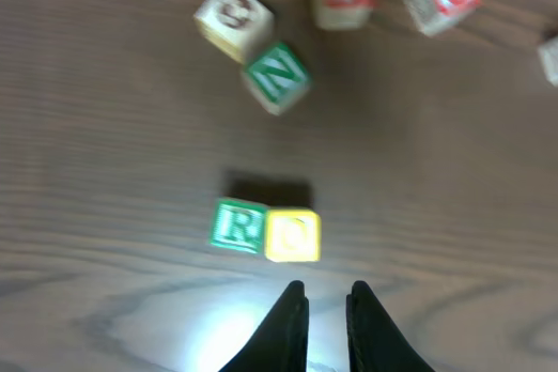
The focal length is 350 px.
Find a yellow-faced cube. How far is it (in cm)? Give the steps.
Location: (292, 239)
Edge pixels: (266, 235), (319, 235)
Apparent size = 319 − 266 = 53 px
Physical size ≈ 3.1 cm
Distance = focal length × physical size / apparent size = 350 × 3.1 / 53 = 20.5 cm
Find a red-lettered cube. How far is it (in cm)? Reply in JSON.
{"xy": [439, 4], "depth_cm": 22.6}
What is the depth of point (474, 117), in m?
0.26
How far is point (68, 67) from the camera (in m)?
0.22
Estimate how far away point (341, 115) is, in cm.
24.5
